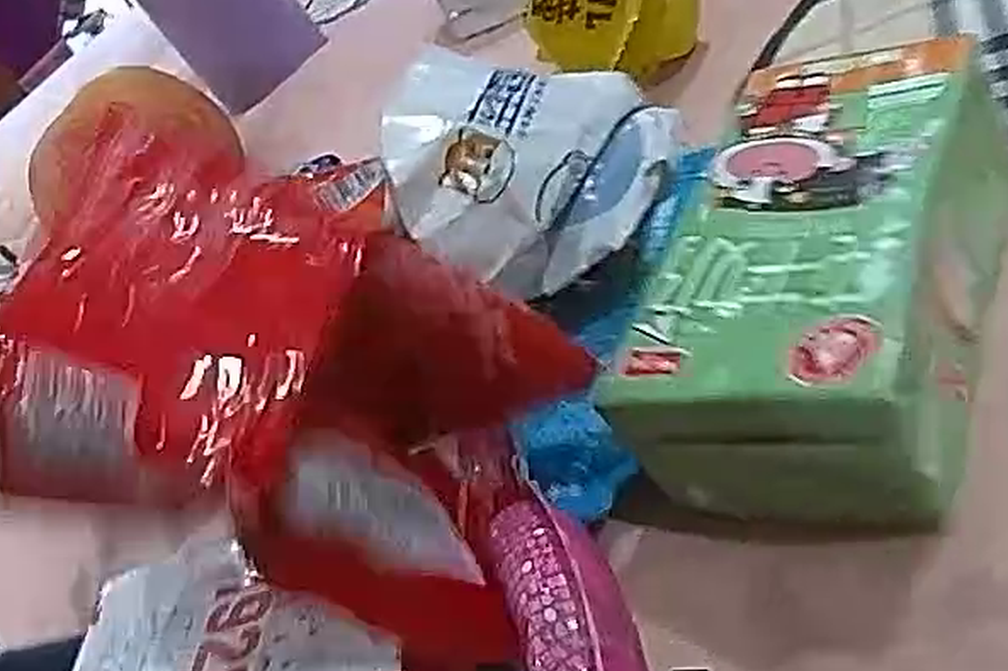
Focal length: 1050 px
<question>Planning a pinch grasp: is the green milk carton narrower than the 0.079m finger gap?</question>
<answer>Yes.</answer>
